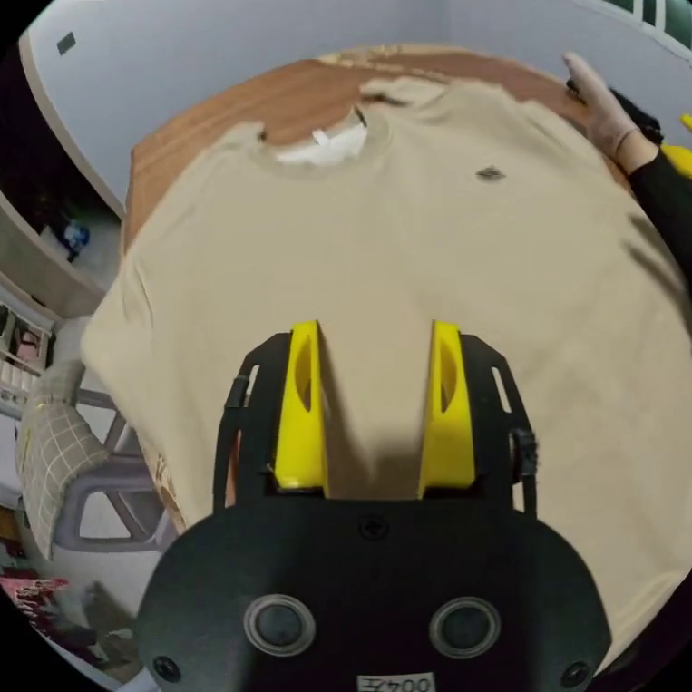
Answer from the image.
pixel (487, 277) distance from lens: 0.198 metres
camera-nearest of pixel (197, 397) and pixel (550, 188): pixel (197, 397)
pixel (467, 136) minus pixel (159, 381) depth: 0.075 metres
